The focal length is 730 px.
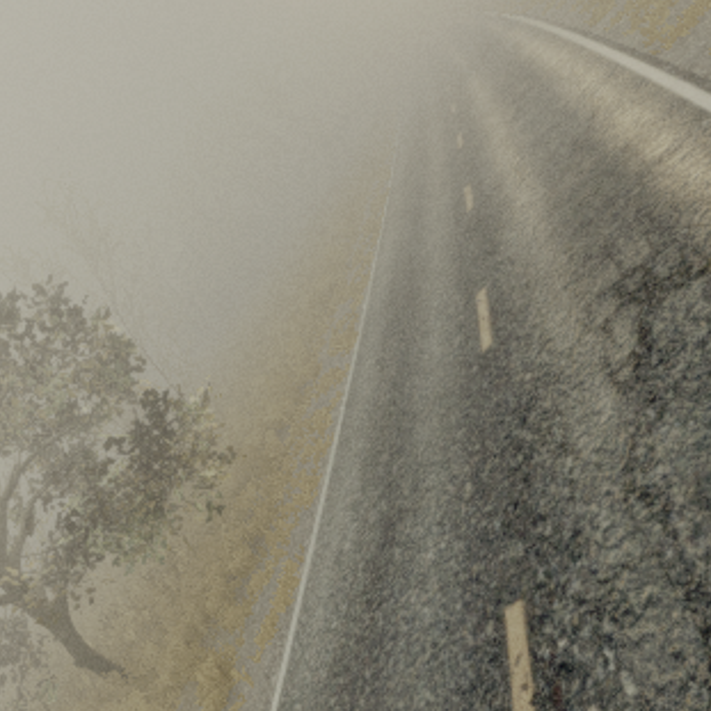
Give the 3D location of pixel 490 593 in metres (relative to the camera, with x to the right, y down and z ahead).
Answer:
(1.02, 1.84, 6.26)

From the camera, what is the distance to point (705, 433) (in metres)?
5.50

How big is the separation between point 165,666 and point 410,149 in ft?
70.8

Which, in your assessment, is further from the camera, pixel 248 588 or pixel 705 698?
pixel 248 588

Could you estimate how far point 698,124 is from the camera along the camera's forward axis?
889 centimetres

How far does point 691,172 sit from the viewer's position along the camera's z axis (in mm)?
8213

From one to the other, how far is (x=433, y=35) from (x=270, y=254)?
1115 inches

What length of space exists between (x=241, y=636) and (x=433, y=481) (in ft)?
14.8

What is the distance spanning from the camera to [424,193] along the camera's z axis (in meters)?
20.0

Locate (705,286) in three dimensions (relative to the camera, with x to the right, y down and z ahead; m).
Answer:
(2.88, -0.62, 6.64)

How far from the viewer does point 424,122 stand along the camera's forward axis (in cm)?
3041

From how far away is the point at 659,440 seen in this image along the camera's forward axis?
19.1 ft

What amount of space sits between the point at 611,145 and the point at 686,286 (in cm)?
452

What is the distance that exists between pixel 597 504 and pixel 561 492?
47 cm

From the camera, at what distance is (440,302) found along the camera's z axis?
12.4 meters

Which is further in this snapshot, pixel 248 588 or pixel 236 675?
pixel 248 588

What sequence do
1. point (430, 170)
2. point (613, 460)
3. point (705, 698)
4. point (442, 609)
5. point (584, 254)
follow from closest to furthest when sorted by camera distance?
1. point (705, 698)
2. point (613, 460)
3. point (442, 609)
4. point (584, 254)
5. point (430, 170)

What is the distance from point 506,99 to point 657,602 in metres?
16.3

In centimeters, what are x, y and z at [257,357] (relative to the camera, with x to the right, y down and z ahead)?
(-368, -1, 2660)

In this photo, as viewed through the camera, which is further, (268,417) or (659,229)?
(268,417)

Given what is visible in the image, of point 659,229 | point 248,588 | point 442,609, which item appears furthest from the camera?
point 248,588

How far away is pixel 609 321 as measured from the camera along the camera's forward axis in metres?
7.50

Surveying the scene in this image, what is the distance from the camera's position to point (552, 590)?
5694mm
